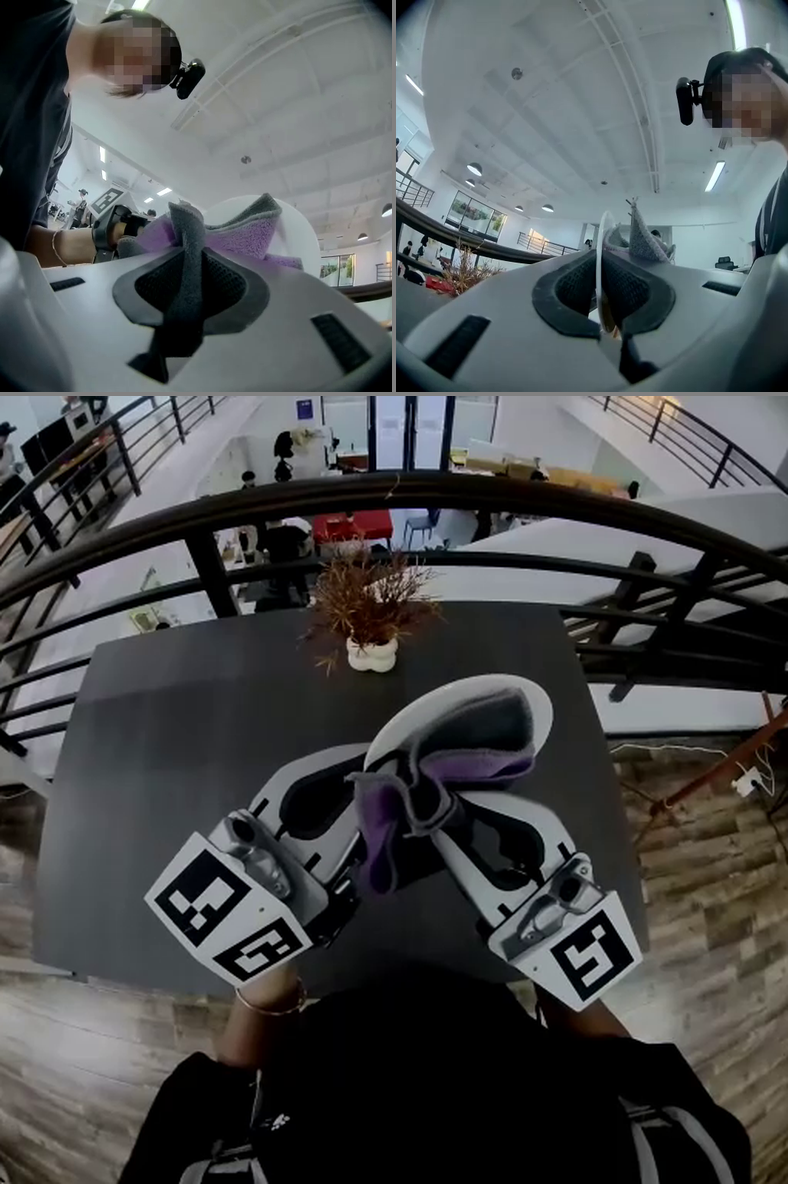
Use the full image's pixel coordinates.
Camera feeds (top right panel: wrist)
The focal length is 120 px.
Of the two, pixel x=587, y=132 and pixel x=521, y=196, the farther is pixel x=521, y=196.
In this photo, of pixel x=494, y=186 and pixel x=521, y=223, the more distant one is pixel x=521, y=223.
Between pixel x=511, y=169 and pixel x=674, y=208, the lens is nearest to pixel x=674, y=208.
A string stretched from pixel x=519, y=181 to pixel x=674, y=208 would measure 695 cm.
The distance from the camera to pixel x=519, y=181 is 545 cm.
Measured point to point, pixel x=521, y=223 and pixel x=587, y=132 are 696 cm apart.
